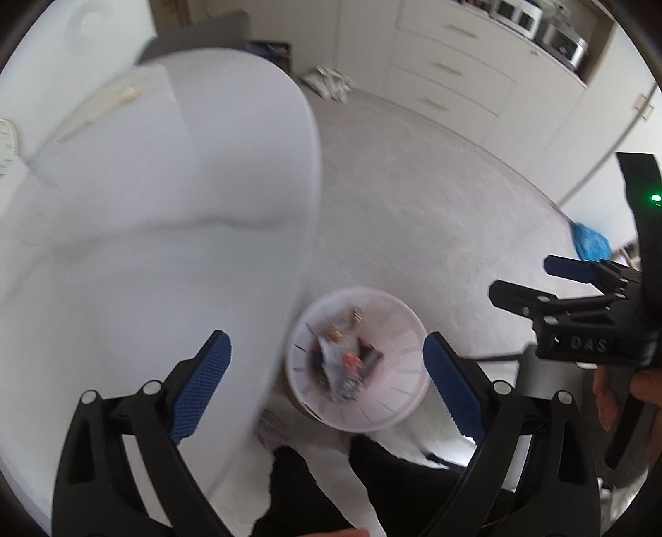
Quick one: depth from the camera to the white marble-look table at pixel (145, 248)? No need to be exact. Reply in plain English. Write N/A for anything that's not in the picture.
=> About 22 cm from the camera.
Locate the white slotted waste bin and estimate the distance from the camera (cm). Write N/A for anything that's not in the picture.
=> (404, 397), 40 cm
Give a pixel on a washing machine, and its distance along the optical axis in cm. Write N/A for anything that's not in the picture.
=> N/A
